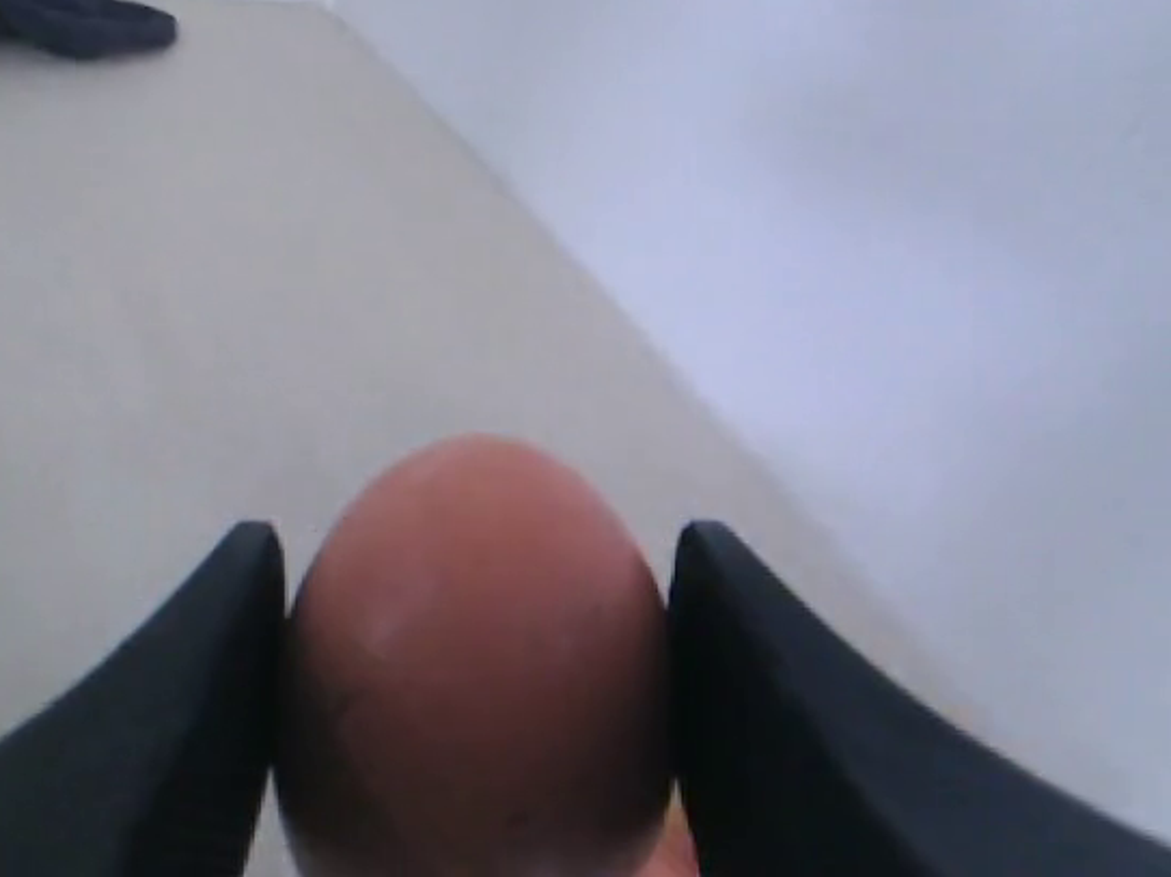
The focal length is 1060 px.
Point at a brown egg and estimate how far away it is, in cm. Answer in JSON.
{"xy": [473, 731], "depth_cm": 8.9}
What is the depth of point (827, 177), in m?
0.563
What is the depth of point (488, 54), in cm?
76.0
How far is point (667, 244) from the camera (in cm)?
65.0
